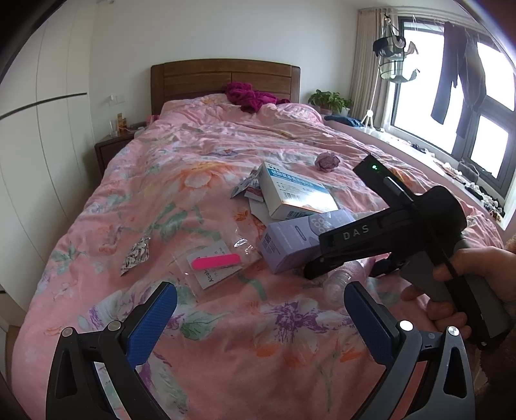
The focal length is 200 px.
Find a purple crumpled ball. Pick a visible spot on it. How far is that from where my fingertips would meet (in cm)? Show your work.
Where the fingertips would meet: pixel (259, 276), depth ≈ 13.1 cm
Purple crumpled ball: pixel (327, 161), depth ≈ 46.3 cm
Ahead = object depth - fingertip depth = 46.3 - 13.1 = 33.2 cm
Right of the fingertips ≈ 17.1 cm
Down from the fingertips ≈ -19.5 cm
Straight-line distance = √(ahead² + right² + down²) = √(33.2² + 17.1² + (-19.5)²) = 42.1 cm
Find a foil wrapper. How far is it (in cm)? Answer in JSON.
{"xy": [135, 255], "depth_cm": 23.7}
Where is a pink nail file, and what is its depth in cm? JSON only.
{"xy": [215, 260], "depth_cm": 19.0}
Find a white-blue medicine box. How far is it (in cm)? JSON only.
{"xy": [296, 190], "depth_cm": 24.4}
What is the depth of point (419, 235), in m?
0.105
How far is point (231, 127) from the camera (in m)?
0.970
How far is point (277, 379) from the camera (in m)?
0.101
